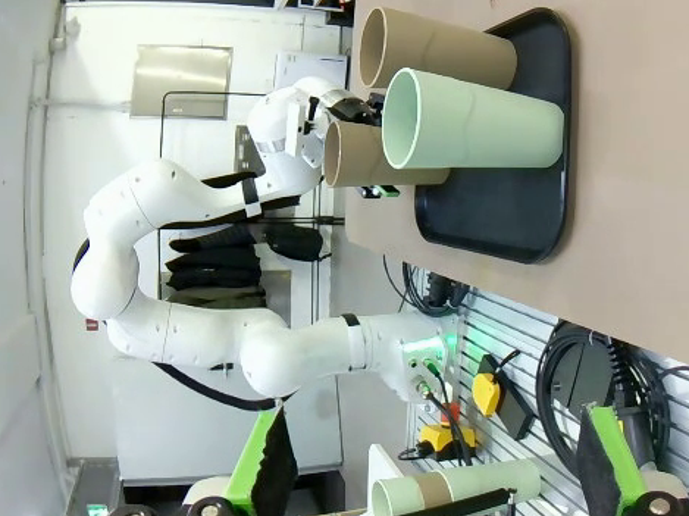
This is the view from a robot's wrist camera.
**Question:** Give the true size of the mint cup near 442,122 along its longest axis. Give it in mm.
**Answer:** 169 mm

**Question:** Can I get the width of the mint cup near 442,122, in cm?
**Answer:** 7.3 cm

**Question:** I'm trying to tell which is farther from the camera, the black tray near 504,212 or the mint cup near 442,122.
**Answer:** the black tray

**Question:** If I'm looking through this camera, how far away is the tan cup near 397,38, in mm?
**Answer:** 481 mm

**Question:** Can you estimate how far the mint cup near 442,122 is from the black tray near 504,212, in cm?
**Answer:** 19.4 cm

